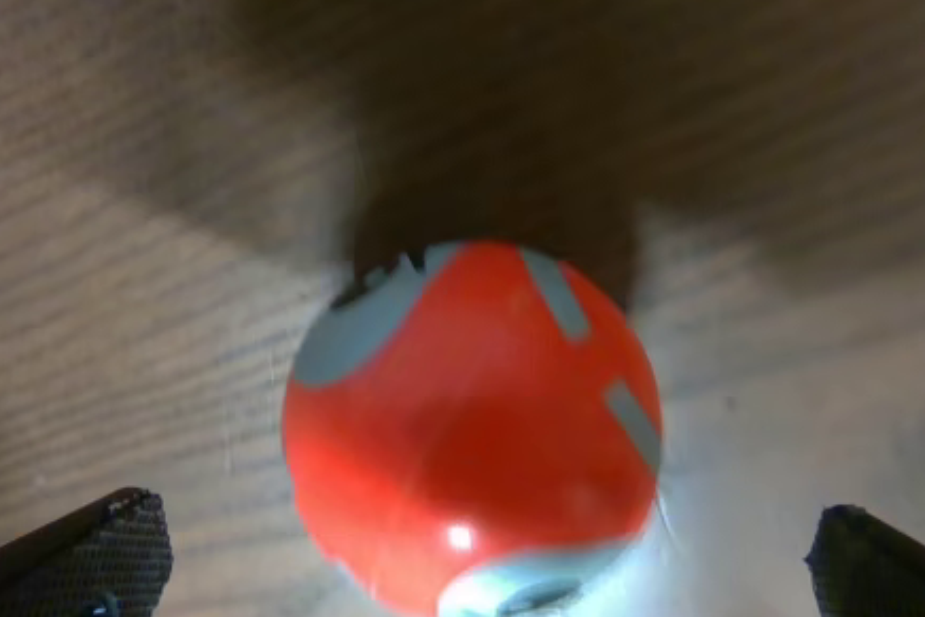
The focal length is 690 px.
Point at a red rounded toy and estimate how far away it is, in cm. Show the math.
Position in the image: (474, 399)
Opposite edges: (403, 257), (540, 606)
Size in pixels = sqrt((540 - 403)^2 + (606 - 257)^2) = 375 px
True size: about 5.2 cm
Depth = focal length * true size / size in pixels = 690 * 5.2 / 375 = 9.6 cm
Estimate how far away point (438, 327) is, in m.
0.092
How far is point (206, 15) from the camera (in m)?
0.121
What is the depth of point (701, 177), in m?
0.124
